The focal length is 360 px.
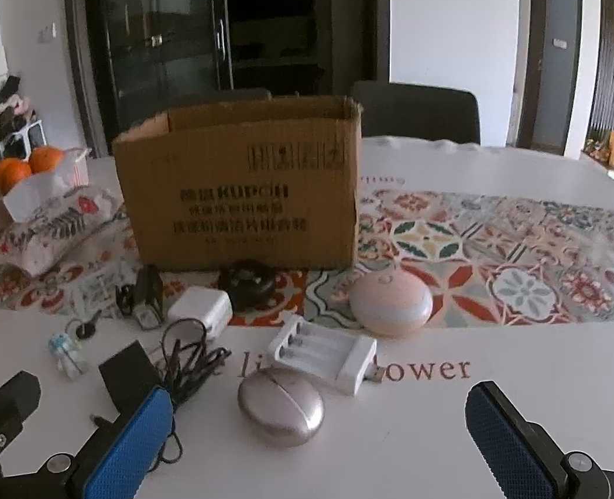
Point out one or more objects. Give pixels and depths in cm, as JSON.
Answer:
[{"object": "silver oval case", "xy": [280, 416], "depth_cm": 20.4}, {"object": "white charger cube", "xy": [201, 310], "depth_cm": 28.5}, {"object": "white battery charger", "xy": [324, 354], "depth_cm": 26.8}, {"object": "open cardboard box", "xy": [242, 196], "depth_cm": 32.2}, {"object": "patterned runner", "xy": [546, 255], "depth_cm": 38.1}, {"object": "pink dome", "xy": [391, 310], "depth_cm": 27.8}]

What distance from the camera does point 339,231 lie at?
1.092 feet

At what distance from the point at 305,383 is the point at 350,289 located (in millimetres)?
111

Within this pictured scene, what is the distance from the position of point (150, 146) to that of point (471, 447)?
0.354m

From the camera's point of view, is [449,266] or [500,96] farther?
[500,96]

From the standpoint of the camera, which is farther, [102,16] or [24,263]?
[102,16]

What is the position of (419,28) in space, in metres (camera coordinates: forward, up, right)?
(1.296, 0.964, 0.470)

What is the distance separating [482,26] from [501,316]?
5.079ft

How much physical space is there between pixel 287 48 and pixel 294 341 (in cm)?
179.0

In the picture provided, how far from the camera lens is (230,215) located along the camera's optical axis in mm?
333

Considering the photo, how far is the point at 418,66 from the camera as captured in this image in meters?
1.393

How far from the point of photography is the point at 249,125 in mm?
285

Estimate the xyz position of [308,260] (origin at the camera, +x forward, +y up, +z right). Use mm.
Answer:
(355, -11, 2)

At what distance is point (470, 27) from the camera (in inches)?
49.62

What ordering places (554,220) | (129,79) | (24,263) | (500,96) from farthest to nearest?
(129,79) > (500,96) > (554,220) > (24,263)

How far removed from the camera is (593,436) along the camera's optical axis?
7.11 inches

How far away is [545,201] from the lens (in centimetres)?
50.9

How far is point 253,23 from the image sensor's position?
1.607 metres
